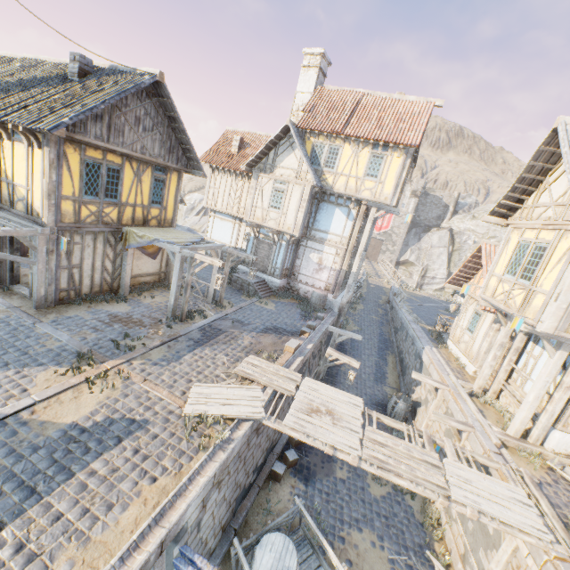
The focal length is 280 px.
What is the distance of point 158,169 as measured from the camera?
1267cm

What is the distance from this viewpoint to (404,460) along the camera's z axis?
720 cm

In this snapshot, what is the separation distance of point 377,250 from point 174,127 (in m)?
43.3

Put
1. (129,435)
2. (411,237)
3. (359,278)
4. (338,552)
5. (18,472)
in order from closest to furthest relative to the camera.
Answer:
(18,472) → (129,435) → (338,552) → (359,278) → (411,237)

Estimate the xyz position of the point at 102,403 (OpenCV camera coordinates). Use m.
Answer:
(-4.40, 2.87, 6.89)

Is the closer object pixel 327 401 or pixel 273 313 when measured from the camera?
pixel 327 401

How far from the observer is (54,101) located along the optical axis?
360 inches

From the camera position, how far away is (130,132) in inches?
421

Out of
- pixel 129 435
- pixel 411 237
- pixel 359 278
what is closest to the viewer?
pixel 129 435

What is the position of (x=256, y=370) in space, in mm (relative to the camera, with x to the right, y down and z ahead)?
(-921, 2791, 9352)

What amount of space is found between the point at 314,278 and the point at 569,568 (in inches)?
573

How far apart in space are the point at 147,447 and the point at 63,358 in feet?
13.4

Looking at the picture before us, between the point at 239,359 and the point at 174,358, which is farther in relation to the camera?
the point at 239,359

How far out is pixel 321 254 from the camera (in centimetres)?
1800

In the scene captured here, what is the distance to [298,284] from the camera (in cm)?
1869

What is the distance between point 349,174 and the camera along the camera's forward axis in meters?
16.0

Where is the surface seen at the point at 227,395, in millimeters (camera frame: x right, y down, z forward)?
(-1607, 3102, 7973)

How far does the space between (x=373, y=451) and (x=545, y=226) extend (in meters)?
8.78

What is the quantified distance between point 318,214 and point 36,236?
44.2 feet

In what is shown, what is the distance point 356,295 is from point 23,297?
1991 centimetres

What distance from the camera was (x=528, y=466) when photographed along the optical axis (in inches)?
338

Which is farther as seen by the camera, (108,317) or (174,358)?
(108,317)

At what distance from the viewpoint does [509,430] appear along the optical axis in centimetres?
954
